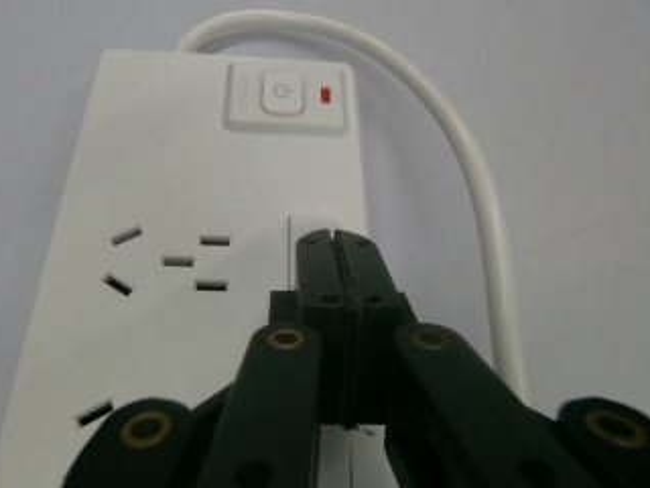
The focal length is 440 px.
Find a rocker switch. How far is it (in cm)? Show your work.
Location: (287, 96)
Opposite edges: (263, 92), (303, 92)
Size in the image = 303 - 263 = 40 px
Actual size ≈ 1.3 cm
Depth = focal length · actual size / size in the image = 440 · 1.3 / 40 = 14.3 cm
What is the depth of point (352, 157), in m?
0.134
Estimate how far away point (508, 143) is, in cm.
17.2
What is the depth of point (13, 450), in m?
0.093
